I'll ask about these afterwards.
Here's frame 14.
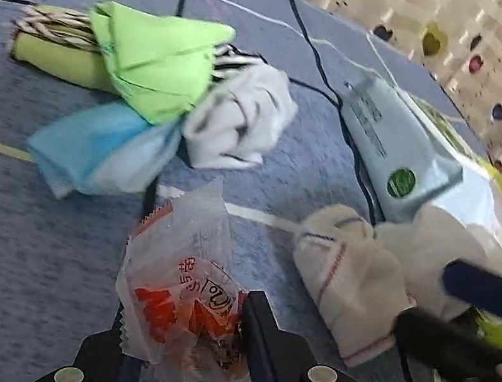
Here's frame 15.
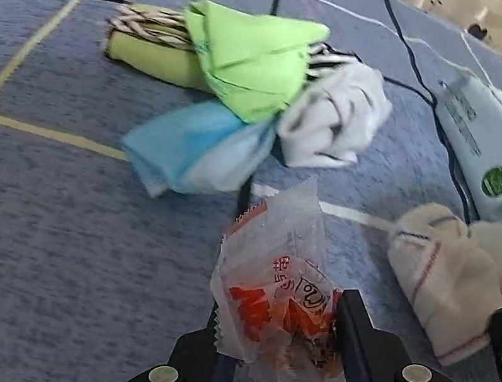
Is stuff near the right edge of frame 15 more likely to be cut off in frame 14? no
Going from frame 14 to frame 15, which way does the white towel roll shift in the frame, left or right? right
